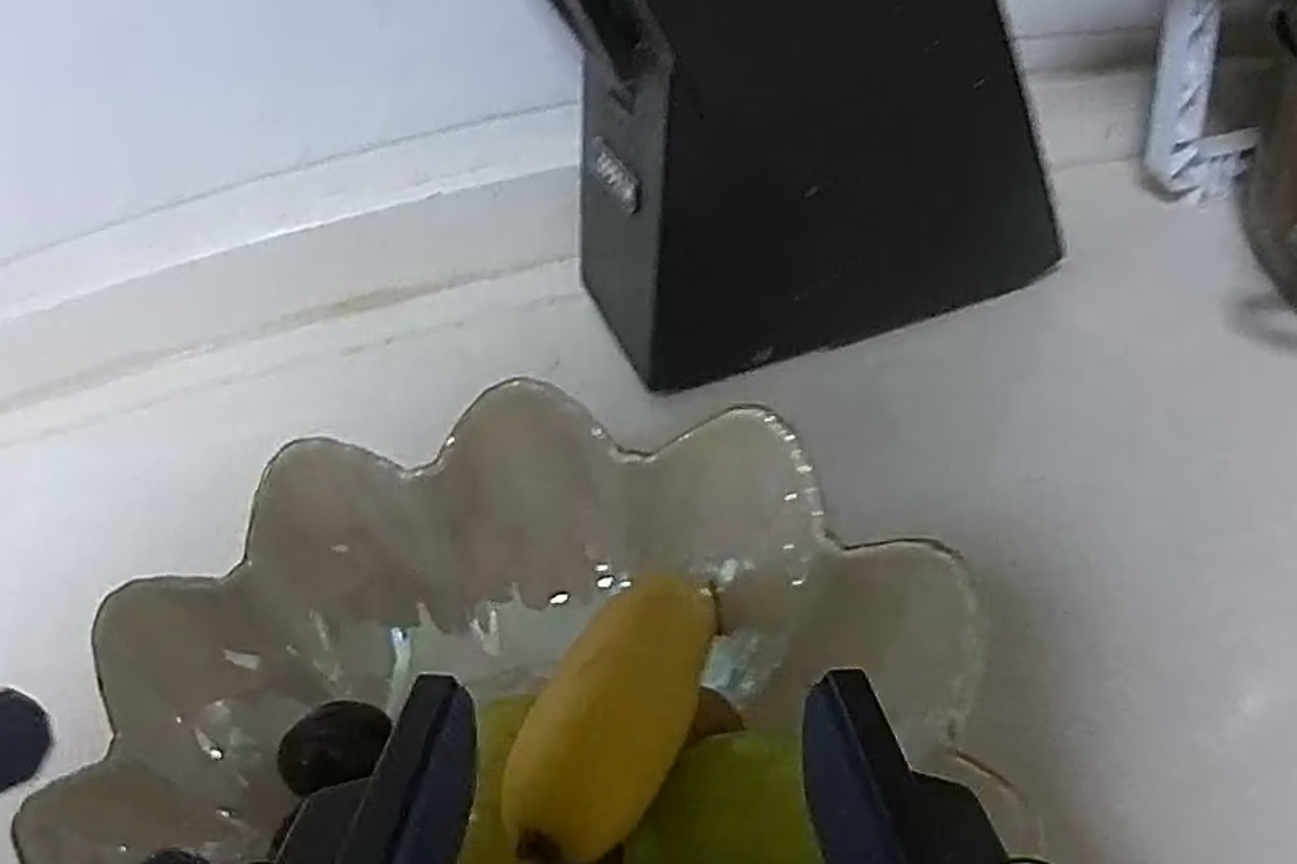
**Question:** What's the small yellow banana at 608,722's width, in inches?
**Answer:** around 1.0 in

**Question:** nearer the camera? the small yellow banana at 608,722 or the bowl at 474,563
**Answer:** the small yellow banana

